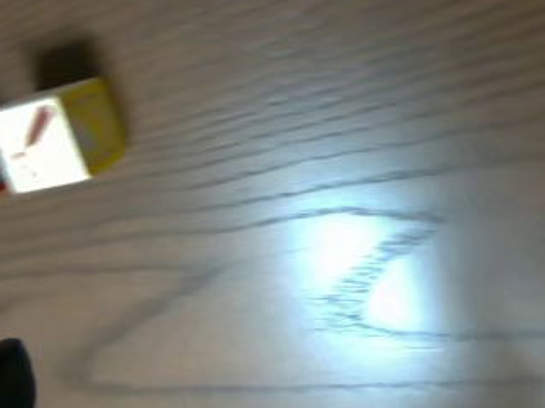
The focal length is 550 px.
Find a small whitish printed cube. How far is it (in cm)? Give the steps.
Pixel: (56, 137)
Edges: (41, 95), (72, 181)
Size in pixels = sqrt((72 - 41)**2 + (181 - 95)**2) = 91 px
Actual size ~ 2.9 cm
Distance = focal length * actual size / size in pixels = 550 * 2.9 / 91 = 17.5 cm
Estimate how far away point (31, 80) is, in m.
0.206
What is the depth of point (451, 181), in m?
0.184
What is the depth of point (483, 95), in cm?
17.1
